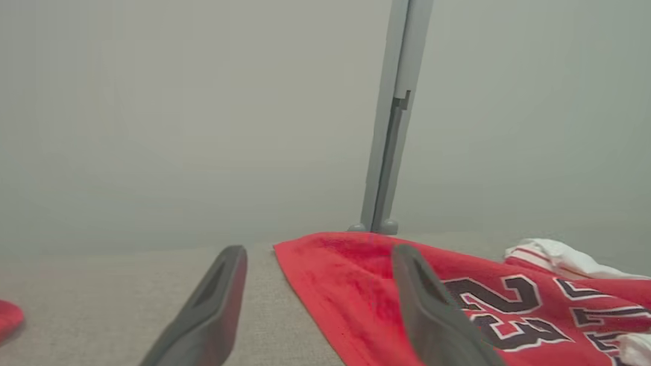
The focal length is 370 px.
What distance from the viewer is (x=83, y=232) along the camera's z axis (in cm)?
57.9

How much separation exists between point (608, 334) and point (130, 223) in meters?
0.627

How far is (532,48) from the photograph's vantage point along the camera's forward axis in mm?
691

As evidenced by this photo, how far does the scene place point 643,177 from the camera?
0.908 meters

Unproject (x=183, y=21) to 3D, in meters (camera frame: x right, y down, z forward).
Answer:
(-0.194, -0.221, 0.517)

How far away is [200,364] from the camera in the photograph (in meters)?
0.069

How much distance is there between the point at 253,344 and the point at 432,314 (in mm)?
205

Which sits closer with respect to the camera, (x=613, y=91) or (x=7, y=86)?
(x=7, y=86)

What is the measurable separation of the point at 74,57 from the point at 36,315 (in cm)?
36.9

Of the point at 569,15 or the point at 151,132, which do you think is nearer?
the point at 151,132

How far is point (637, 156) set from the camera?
0.874 meters

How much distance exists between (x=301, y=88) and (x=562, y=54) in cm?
51.1

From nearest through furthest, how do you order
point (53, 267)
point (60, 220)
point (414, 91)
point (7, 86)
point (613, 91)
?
point (53, 267) < point (7, 86) < point (60, 220) < point (414, 91) < point (613, 91)

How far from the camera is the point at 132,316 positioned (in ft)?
0.891

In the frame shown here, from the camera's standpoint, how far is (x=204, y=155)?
0.593m

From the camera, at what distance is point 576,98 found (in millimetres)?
760

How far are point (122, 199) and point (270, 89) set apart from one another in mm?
290

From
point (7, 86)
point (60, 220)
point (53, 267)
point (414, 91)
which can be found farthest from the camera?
point (414, 91)

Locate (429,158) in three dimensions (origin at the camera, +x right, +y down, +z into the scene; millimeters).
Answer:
(203, -47, 729)

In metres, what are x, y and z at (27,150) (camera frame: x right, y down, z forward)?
(-0.420, -0.045, 0.514)

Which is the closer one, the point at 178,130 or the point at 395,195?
the point at 178,130

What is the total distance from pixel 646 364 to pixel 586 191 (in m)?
0.779

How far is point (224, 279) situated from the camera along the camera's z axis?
0.291 feet
